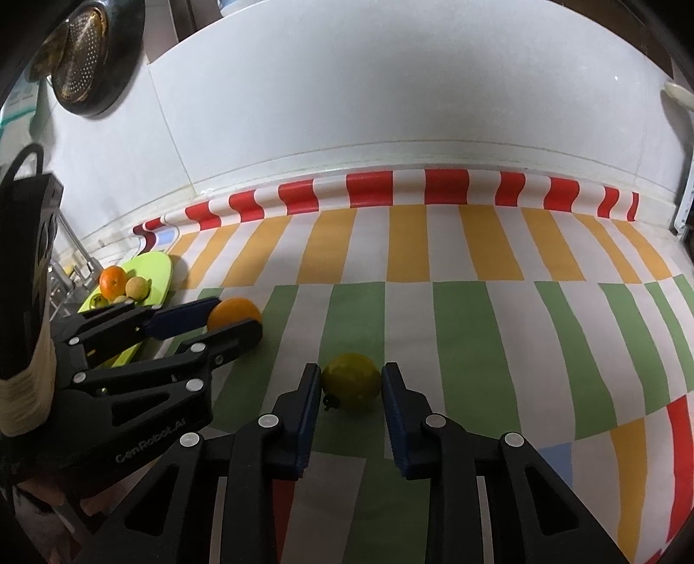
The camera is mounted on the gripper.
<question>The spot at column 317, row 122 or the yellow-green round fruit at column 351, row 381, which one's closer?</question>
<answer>yellow-green round fruit at column 351, row 381</answer>
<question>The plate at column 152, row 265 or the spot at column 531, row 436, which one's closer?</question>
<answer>spot at column 531, row 436</answer>
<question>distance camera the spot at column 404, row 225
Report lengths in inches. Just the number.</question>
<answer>9.1</answer>
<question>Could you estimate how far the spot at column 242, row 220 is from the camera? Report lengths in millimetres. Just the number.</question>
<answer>292</answer>
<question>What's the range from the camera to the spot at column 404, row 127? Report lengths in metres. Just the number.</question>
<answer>0.215</answer>
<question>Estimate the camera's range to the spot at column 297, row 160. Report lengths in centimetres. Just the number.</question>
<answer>25.4</answer>
